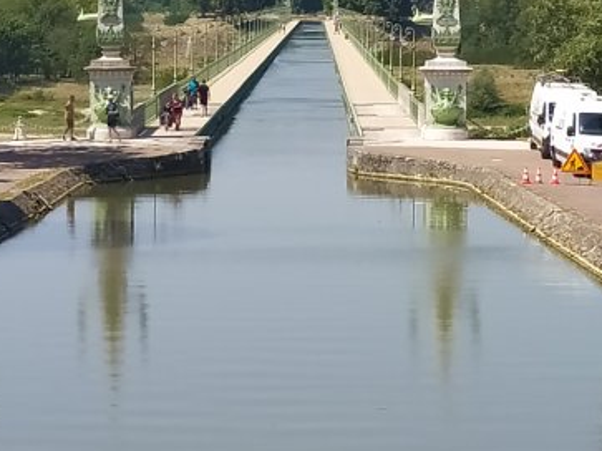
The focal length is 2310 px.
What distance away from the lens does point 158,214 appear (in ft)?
162

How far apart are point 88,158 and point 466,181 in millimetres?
10063

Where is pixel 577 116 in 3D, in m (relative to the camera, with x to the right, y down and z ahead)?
(6.50, -2.55, 54.34)

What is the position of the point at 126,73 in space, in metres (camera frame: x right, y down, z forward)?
(-5.06, -4.40, 66.93)

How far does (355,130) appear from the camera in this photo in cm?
7281

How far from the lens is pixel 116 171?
5822 centimetres

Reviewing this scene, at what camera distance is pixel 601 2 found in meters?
70.1

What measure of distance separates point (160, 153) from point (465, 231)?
16.4 meters

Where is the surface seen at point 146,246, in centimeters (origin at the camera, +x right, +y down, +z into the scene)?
(-288, 39, 4298)

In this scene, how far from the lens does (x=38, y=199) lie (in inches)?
1947

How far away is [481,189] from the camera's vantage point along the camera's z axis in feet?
179

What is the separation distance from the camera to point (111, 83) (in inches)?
2642

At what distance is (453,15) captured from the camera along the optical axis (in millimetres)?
69998

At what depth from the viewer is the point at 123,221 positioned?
47969 millimetres
